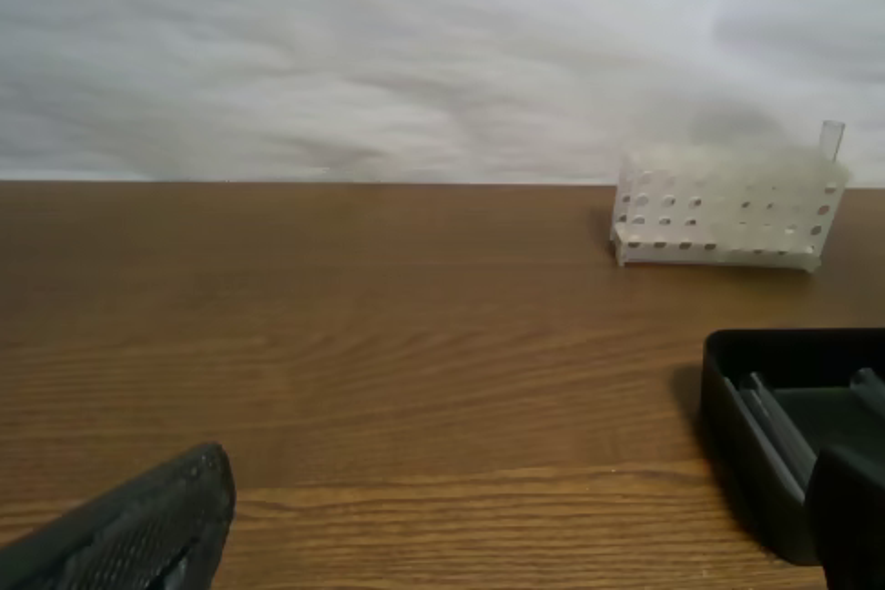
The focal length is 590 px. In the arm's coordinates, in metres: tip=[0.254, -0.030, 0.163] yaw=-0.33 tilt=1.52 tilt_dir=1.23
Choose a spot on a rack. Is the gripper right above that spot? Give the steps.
Rack: at (727, 213)
Where the gripper would land: below the picture
Gap right in the picture ~ 0.172 m
Gap up in the picture ~ 0.383 m
Picture right, in the arm's axes = (cos(yaw), sin(yaw)) = (cos(-0.33), sin(-0.33)) = (0.946, -0.324)
Picture up, in the arm's axes = (-sin(yaw), cos(yaw)) = (0.324, 0.946)
Move = gap right * picture right + gap up * picture up = 0.172 * (0.946, -0.324) + 0.383 * (0.324, 0.946) = (0.287, 0.307) m
New position = tip + move = (0.254, -0.030) + (0.287, 0.307) = (0.541, 0.277) m
Length of the move = sqrt(0.287**2 + 0.307**2) = 0.420 m
Lined up (within 0.02 m)? 0.420 >= 0.02, so no
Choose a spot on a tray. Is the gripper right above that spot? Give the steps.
Tray: at (856, 339)
Where the gripper would land: below the picture
Gap right in the picture ~ 0.216 m
Gap up in the picture ~ 0.237 m
Picture right, in the arm's axes = (cos(yaw), sin(yaw)) = (cos(-0.33), sin(-0.33)) = (0.946, -0.324)
Picture up, in the arm's axes = (-sin(yaw), cos(yaw)) = (0.324, 0.946)
Move = gap right * picture right + gap up * picture up = 0.216 * (0.946, -0.324) + 0.237 * (0.324, 0.946) = (0.281, 0.154) m
New position = tip + move = (0.254, -0.030) + (0.281, 0.154) = (0.535, 0.124) m
Length of the move = sqrt(0.281**2 + 0.154**2) = 0.320 m
Lined up (within 0.02 m)? 0.320 >= 0.02, so no
